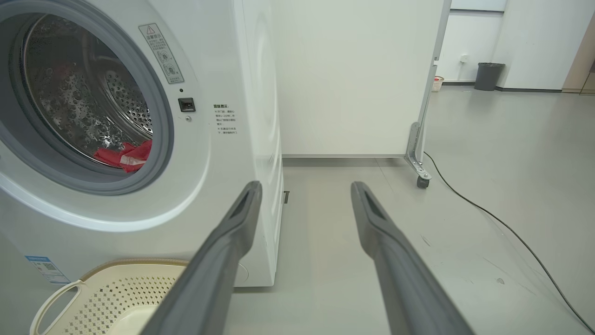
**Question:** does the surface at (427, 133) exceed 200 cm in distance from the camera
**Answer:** No

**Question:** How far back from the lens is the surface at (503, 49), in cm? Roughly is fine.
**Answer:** 240 cm

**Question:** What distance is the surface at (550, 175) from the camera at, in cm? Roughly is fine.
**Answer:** 98 cm

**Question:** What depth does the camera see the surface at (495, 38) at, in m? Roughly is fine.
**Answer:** 2.44 m

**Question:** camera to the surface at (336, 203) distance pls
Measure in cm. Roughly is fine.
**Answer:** 85 cm

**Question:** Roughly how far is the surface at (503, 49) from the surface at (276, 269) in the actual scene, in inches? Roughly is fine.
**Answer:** 130 in

